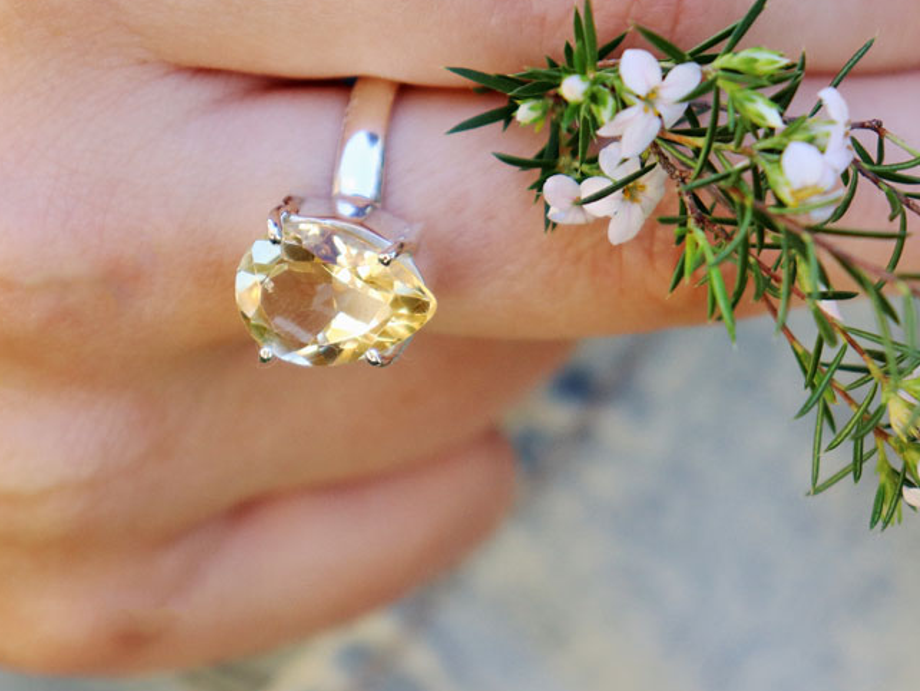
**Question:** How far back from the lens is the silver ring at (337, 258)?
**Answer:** roughly 12.7 cm

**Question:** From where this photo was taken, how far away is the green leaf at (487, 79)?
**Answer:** roughly 11.8 cm

